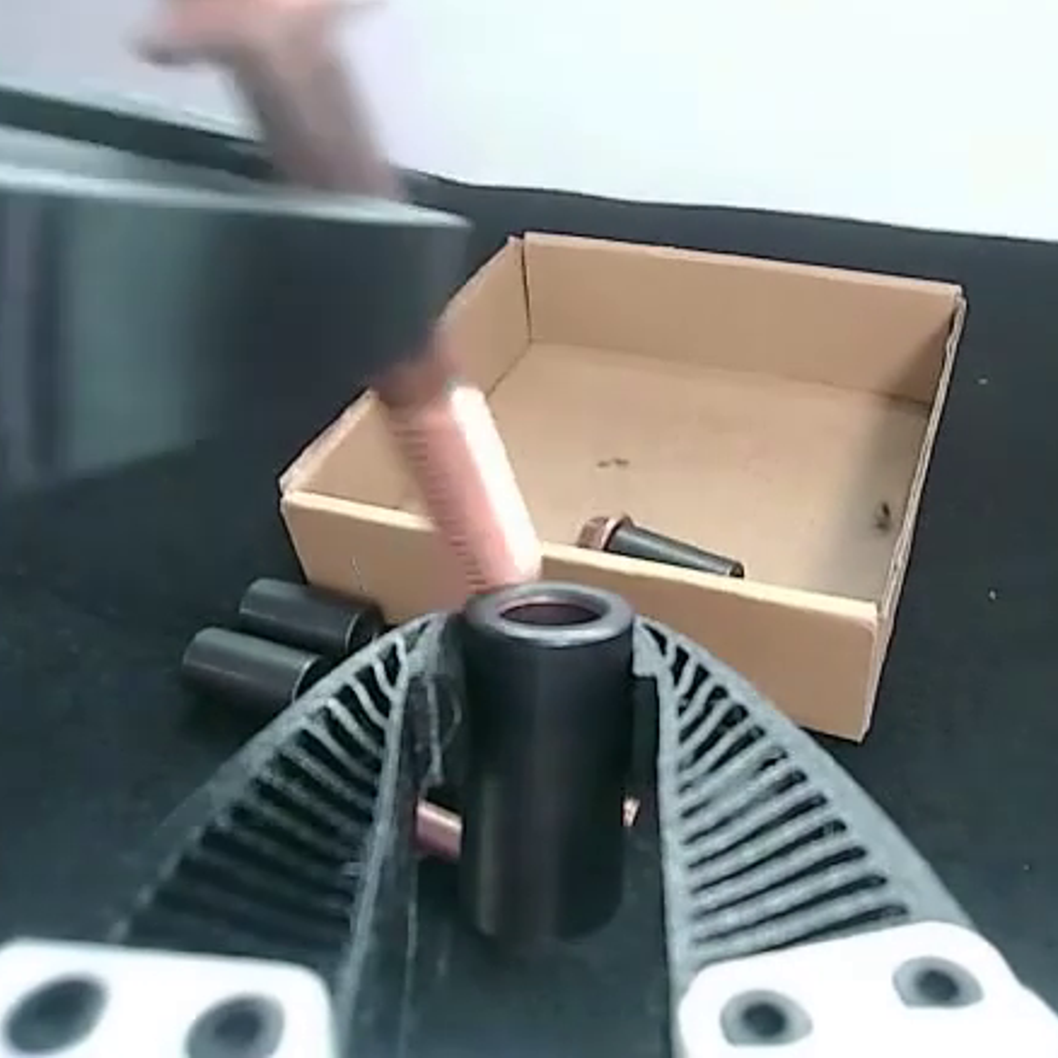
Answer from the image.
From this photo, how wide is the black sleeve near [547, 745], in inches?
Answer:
0.7 inches
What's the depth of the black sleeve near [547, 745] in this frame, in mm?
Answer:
118 millimetres
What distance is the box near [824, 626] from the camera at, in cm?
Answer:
24.8 centimetres
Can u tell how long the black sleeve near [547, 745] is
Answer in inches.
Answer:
1.6 inches
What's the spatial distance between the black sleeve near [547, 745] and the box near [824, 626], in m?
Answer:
0.143 metres
